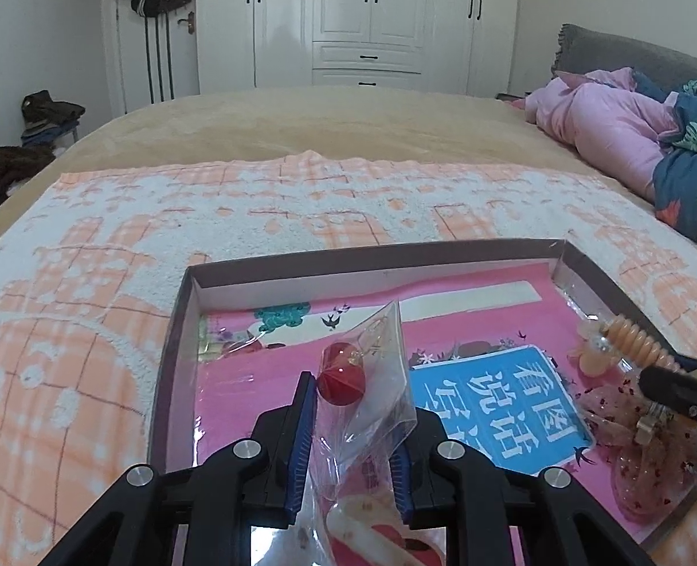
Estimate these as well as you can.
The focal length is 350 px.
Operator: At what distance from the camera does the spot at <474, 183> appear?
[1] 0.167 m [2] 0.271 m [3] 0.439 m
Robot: [3] 0.439 m
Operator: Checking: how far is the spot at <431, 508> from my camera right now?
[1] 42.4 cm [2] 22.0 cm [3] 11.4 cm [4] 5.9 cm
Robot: [4] 5.9 cm
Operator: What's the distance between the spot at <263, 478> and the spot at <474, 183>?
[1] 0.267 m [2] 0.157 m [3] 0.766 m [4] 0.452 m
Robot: [4] 0.452 m
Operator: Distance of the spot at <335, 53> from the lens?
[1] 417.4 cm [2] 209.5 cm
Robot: [2] 209.5 cm
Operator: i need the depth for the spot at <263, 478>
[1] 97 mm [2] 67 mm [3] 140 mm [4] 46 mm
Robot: [2] 67 mm
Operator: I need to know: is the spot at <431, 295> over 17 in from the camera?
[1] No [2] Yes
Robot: [1] No
